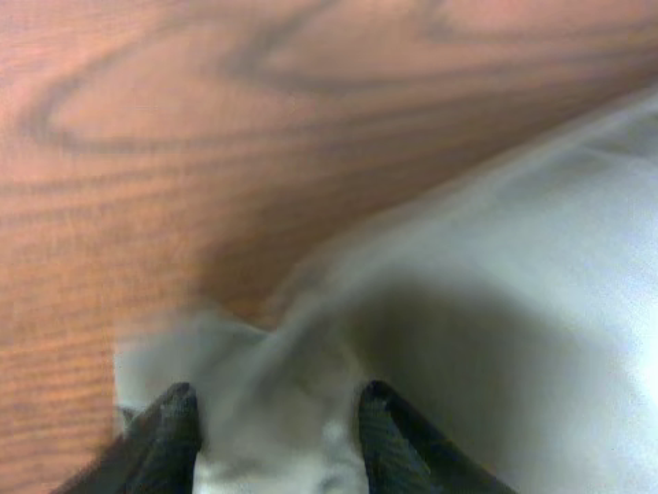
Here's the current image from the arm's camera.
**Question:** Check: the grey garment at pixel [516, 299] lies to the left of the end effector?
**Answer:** No

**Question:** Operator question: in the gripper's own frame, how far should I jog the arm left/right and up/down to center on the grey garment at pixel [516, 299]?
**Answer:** Move the gripper 3.6 in to the right and 0.9 in down.

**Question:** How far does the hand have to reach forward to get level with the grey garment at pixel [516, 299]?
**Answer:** Looks like 2.9 in.

